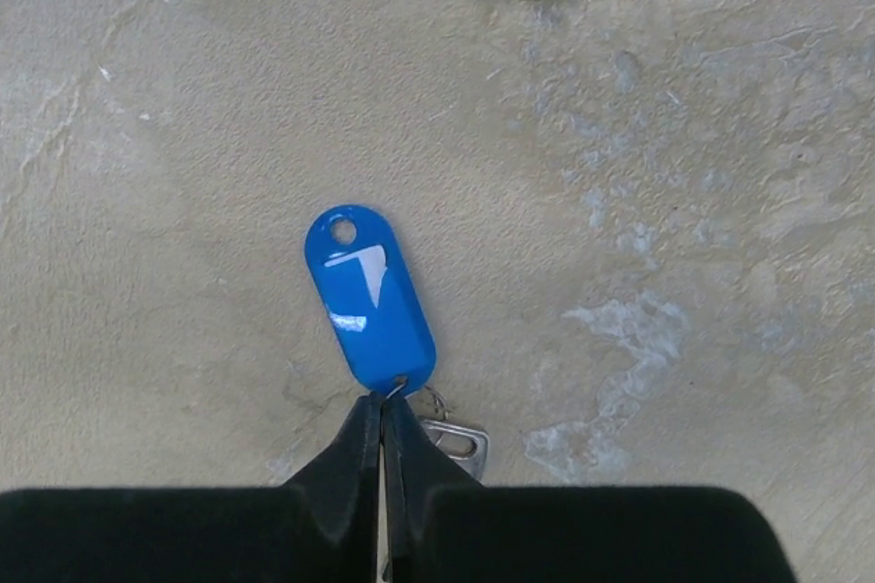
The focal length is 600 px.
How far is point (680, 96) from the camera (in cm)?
14.1
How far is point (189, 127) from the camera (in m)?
0.136
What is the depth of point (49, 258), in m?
0.141
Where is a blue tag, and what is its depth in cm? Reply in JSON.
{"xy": [357, 268], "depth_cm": 14.2}
